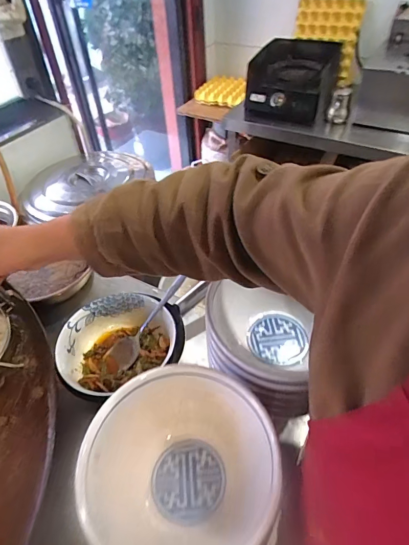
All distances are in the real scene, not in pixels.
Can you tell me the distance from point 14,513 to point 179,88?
1907mm

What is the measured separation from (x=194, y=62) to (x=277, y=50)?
42.1 cm

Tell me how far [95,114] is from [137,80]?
0.412m

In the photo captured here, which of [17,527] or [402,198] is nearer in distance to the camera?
[402,198]

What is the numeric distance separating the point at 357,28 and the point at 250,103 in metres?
0.860

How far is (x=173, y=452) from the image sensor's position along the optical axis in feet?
1.419

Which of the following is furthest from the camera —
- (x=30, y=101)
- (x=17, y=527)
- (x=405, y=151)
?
(x=405, y=151)

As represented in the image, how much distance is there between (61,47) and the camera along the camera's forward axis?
205.7 cm

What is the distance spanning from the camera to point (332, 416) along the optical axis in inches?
10.75

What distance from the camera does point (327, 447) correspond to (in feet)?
0.914

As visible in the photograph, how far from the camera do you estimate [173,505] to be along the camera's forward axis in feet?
1.318

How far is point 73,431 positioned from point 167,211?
1.187 ft

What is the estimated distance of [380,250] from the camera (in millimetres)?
230

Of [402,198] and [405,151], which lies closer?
[402,198]

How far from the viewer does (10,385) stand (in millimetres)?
584

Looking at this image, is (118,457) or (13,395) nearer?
(118,457)

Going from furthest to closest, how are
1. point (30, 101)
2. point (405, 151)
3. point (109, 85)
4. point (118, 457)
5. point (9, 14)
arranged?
point (109, 85), point (405, 151), point (30, 101), point (9, 14), point (118, 457)

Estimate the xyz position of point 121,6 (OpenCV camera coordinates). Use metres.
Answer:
(-0.477, -1.526, 2.112)

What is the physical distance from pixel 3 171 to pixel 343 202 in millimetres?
1059

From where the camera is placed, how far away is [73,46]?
2082 mm

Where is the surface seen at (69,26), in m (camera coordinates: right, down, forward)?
(-0.723, -1.322, 1.975)

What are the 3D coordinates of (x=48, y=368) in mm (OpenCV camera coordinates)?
(-247, 152, 582)

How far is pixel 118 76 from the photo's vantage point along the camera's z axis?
238.4 cm
